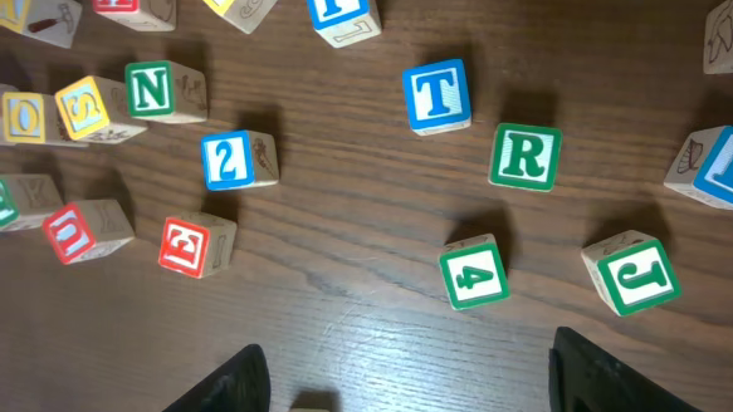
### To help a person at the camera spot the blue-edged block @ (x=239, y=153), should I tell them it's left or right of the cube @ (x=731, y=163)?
left

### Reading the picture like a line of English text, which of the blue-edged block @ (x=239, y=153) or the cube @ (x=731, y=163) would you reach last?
the cube

